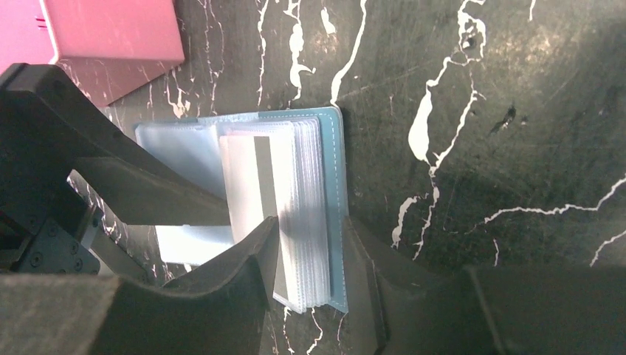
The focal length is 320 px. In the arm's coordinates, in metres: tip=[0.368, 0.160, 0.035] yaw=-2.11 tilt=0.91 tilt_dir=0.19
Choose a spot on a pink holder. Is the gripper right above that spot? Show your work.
Pink holder: at (109, 40)
Where the gripper would land: (316, 218)
Gap right in the image ≈ -0.117 m
Gap up in the image ≈ 0.088 m
Image right, in the arm's axes = (cos(yaw), sin(yaw)) = (cos(-2.11), sin(-2.11)) = (-0.513, -0.858)
Image up, in the arm's axes = (-sin(yaw), cos(yaw)) = (0.858, -0.513)
Move = gap right × image right + gap up × image up = -0.117 × (-0.513, -0.858) + 0.088 × (0.858, -0.513) = (0.136, 0.055) m
New position = tip + move = (0.368, 0.160) + (0.136, 0.055) = (0.504, 0.215) m
Length of the move = √(0.136² + 0.055²) = 0.147 m
Lined up (within 0.02 m)? 0.147 ≥ 0.02, so no
